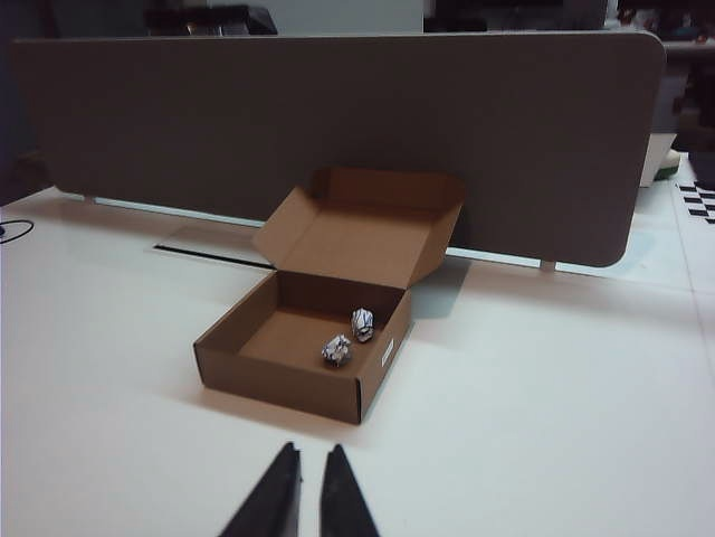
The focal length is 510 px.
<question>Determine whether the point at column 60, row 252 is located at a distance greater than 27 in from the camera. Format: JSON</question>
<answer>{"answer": true}</answer>
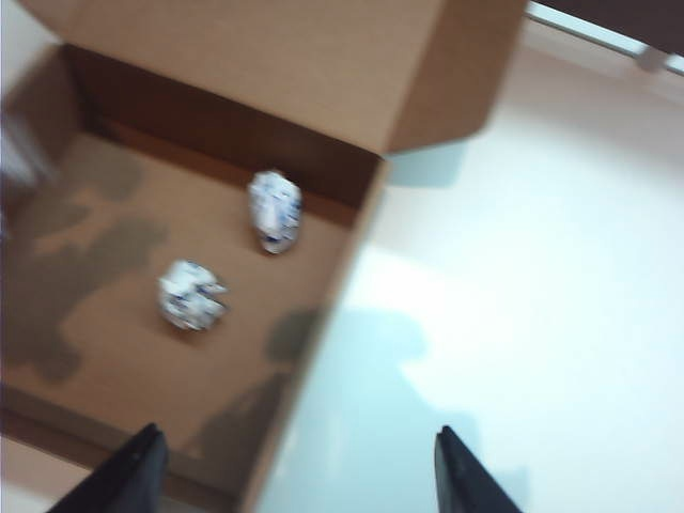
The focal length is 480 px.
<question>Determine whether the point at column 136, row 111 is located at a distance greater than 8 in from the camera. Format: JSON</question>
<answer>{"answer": true}</answer>
